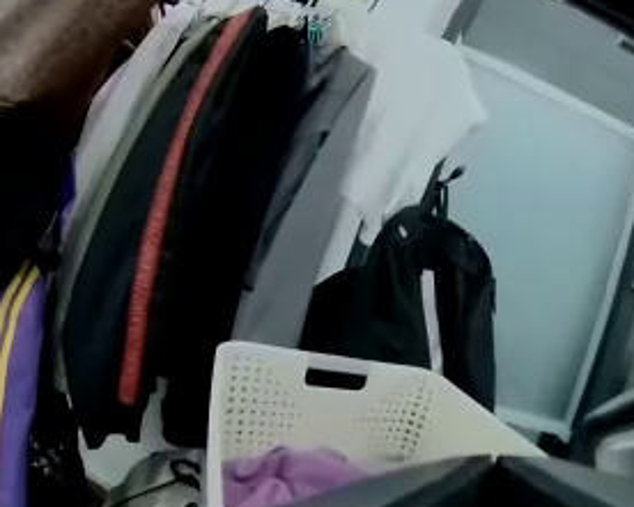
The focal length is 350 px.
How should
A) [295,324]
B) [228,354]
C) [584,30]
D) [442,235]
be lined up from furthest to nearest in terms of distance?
[584,30]
[442,235]
[295,324]
[228,354]

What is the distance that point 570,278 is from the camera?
3.194ft

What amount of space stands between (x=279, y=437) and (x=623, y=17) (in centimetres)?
195.1

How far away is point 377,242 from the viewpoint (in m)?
0.525

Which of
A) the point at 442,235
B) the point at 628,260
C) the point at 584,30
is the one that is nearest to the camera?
the point at 442,235

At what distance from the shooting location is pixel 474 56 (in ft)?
3.717

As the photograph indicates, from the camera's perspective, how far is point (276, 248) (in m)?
0.558

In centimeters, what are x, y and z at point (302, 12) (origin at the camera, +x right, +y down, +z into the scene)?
(-7.2, -51.4, 72.5)

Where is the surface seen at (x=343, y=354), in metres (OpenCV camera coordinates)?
(0.030, 0.137, 0.477)

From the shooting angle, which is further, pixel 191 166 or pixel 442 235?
pixel 442 235

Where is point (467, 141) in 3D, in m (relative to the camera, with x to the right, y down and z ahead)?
(0.290, -0.241, 0.658)

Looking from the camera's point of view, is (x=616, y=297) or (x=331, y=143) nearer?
(x=331, y=143)

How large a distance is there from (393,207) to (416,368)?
0.874 feet

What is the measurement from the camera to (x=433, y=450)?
36.0 cm

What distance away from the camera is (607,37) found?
103.2 cm

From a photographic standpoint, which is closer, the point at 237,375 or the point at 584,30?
the point at 237,375

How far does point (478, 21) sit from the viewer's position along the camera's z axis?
118.8cm

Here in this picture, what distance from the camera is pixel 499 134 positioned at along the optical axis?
108.5 cm

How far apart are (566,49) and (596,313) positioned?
112.8cm

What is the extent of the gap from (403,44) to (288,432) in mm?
745

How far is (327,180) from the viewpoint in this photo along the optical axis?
553mm

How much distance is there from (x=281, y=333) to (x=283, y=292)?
0.061m

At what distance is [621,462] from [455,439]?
0.255 metres
